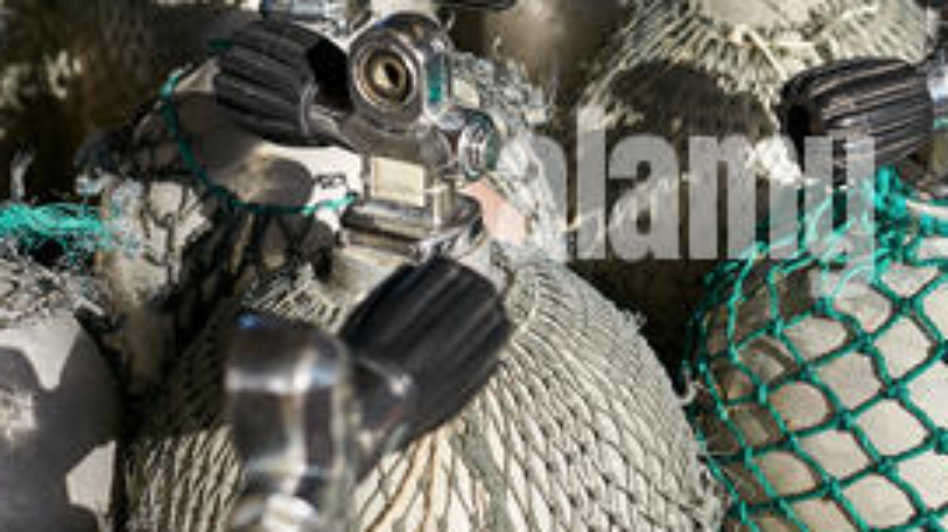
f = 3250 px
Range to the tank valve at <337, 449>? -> roughly 34.8 in
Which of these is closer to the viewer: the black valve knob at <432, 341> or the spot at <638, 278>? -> the black valve knob at <432, 341>
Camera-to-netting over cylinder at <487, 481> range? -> roughly 42.0 in
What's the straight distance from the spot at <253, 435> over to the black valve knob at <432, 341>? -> roughly 2.8 in
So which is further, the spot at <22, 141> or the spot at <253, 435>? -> the spot at <22, 141>
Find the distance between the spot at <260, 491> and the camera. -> roughly 34.9 in
